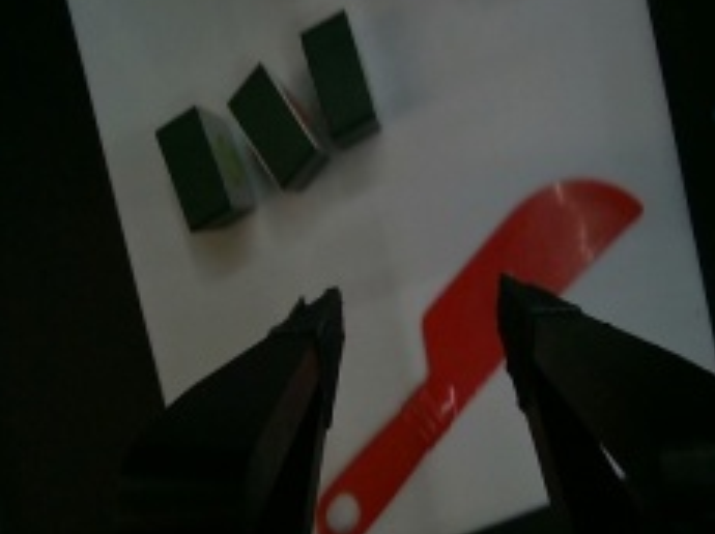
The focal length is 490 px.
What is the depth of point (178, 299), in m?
0.24
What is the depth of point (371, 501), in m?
0.24
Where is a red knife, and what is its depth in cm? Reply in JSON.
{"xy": [558, 253], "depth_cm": 23.6}
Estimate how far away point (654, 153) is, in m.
0.23
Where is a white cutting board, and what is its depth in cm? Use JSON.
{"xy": [495, 72], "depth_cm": 23.4}
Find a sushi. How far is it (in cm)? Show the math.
Position in the image: (268, 135)
Endpoints: (251, 141), (295, 111)
Span in pixels = sqrt((295 - 251)^2 + (141 - 111)^2) = 53 px
Physical span ≈ 2.1 cm
Distance from the camera = focal length * physical span / span in pixels = 490 * 2.1 / 53 = 19.4 cm
